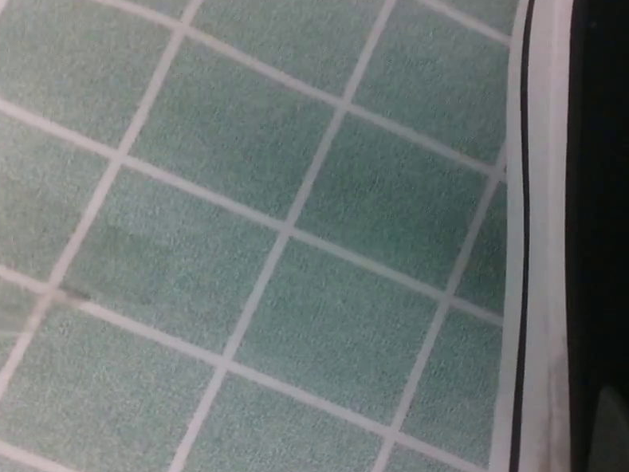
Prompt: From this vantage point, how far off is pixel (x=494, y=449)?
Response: approximately 17.9 centimetres

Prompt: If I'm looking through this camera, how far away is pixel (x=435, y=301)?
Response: approximately 19.4 centimetres

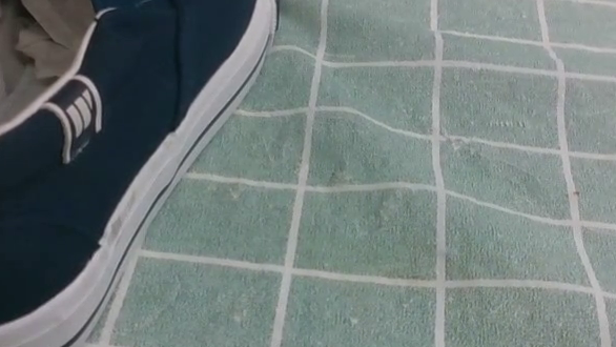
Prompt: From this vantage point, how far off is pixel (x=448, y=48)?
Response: approximately 40.8 centimetres

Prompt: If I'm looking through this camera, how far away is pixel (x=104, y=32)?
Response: approximately 26.1 centimetres

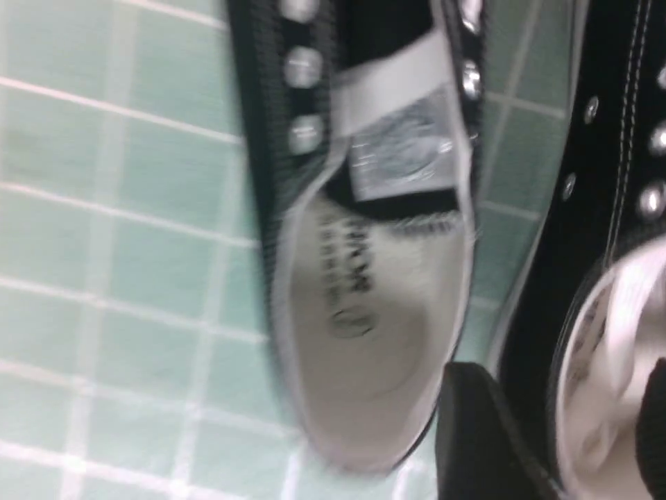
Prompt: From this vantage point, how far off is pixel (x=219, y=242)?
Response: approximately 25.2 centimetres

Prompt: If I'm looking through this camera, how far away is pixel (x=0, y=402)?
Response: approximately 26.8 centimetres

